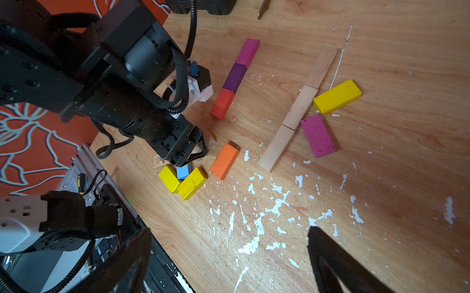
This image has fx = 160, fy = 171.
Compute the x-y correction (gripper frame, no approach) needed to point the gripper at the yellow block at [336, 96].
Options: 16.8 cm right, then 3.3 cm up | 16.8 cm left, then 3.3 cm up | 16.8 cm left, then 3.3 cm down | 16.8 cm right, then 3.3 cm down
16.8 cm right, then 3.3 cm up
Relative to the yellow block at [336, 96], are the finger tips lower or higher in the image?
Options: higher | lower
lower
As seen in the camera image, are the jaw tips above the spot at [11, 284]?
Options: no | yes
yes
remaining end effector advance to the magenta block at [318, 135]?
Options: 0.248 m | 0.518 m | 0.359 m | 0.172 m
0.172 m
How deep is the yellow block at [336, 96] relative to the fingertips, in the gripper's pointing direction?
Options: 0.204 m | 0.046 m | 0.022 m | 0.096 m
0.204 m
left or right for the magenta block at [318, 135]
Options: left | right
right
